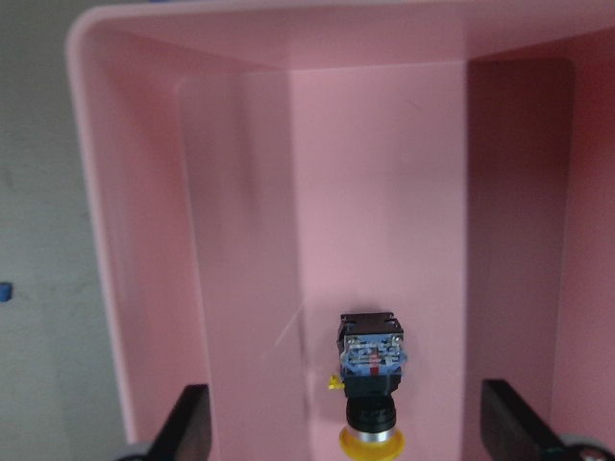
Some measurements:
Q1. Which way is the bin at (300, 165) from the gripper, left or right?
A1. left

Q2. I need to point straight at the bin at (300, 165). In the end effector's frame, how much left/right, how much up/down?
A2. left 1.7cm / up 8.4cm

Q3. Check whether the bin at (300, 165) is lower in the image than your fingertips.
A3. no

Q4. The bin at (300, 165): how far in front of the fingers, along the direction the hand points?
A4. approx. 7.2cm

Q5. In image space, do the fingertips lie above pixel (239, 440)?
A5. yes

